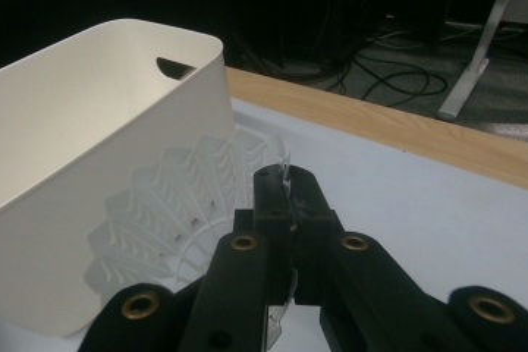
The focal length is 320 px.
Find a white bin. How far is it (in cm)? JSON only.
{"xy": [74, 118], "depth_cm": 35.7}
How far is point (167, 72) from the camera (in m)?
0.380
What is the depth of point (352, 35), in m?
1.600
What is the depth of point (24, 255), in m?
0.188
